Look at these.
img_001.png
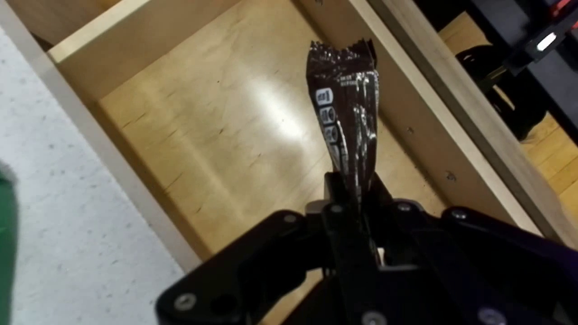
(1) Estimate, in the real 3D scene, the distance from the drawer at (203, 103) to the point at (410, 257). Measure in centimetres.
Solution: 29.9
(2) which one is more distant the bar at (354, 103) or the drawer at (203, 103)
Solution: drawer
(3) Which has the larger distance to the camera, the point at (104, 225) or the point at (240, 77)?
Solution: point at (240, 77)
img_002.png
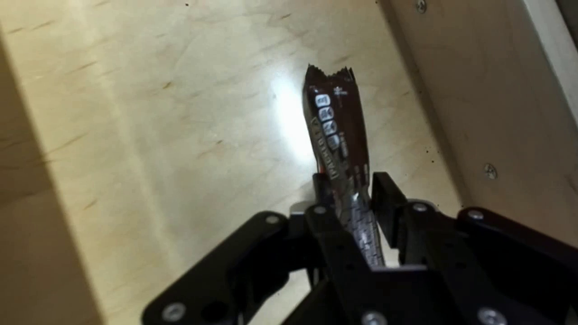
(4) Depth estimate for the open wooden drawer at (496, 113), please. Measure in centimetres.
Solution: 16.2
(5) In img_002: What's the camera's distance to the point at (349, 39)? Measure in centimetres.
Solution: 21.6
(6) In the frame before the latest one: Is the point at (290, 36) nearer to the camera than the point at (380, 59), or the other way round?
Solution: point at (380, 59)
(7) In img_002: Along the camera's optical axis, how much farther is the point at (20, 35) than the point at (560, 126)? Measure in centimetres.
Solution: 7.5
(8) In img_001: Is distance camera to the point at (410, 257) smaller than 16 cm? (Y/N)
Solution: Y
